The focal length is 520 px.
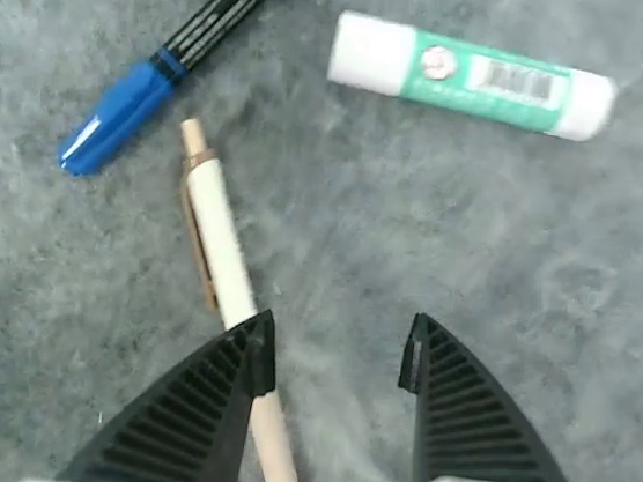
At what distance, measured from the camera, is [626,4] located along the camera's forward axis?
0.547ft

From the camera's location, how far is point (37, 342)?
16.8cm

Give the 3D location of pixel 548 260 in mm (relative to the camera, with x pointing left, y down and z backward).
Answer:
(-74, 6, -171)

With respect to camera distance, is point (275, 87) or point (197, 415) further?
point (275, 87)

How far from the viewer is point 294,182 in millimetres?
166

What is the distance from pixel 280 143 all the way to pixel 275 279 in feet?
0.142

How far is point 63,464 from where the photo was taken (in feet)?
0.563

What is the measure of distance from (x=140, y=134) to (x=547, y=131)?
0.125m

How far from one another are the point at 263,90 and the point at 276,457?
0.378 ft

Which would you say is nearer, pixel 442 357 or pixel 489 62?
pixel 442 357

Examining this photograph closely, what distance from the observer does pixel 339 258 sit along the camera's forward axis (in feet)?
0.554

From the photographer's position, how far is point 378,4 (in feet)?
0.535

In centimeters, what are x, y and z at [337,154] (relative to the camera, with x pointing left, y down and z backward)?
(-0.5, -2.8, -16.6)

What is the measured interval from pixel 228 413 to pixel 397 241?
8.7cm

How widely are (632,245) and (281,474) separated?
5.34 inches

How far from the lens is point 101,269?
167 mm

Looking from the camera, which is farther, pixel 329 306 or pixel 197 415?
pixel 329 306

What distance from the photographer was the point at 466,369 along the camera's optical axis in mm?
109

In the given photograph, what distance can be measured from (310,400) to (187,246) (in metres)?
0.064

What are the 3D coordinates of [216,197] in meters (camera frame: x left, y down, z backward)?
(0.032, -0.013, -0.158)

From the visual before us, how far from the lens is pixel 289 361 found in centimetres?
17.1
